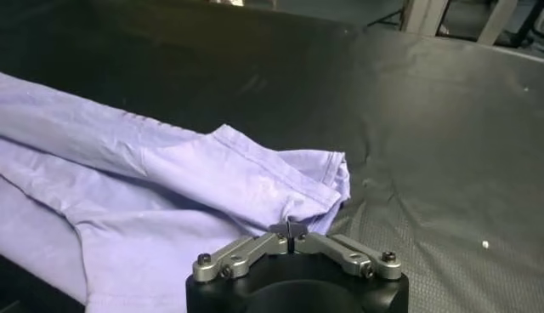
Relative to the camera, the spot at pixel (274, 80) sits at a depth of 0.421 m.
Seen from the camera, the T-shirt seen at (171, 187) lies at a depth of 0.269 m.
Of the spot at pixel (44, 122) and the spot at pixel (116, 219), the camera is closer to the spot at pixel (116, 219).
